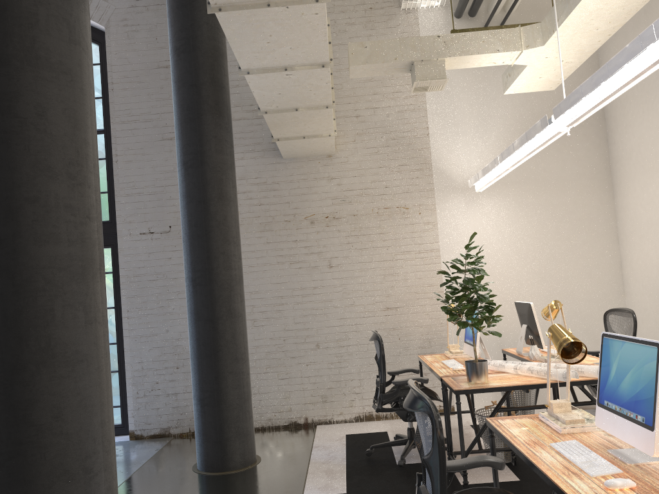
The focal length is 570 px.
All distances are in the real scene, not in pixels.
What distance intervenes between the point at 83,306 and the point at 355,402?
183 inches

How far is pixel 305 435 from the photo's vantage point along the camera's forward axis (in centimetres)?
594

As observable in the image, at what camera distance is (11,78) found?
1.96 m

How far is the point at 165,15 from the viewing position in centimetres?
661

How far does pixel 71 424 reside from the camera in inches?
77.6

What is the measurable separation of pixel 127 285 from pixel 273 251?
1.70 metres

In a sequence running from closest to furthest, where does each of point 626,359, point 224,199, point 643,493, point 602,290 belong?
point 643,493
point 626,359
point 224,199
point 602,290

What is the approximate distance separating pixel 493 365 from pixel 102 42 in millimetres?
5801

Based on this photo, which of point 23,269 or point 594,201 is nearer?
point 23,269

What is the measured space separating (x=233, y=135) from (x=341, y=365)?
9.43 feet

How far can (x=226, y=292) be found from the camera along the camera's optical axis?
503cm

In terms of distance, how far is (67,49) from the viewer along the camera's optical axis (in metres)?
2.10

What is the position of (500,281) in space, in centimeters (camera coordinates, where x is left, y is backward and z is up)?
(-190, -634, -28)

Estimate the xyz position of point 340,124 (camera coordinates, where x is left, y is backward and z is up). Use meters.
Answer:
(-0.13, -6.49, 1.49)

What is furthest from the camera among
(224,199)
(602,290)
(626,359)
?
(602,290)

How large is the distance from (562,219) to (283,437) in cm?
386

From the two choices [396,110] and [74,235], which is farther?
[396,110]

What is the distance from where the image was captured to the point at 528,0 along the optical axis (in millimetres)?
6508

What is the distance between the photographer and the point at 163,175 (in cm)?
651

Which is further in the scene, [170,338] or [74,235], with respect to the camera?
[170,338]

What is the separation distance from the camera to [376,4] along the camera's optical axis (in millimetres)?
6550

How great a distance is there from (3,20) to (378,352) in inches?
145

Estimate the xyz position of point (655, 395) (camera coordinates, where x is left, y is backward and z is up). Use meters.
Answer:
(-1.19, -2.08, -0.51)
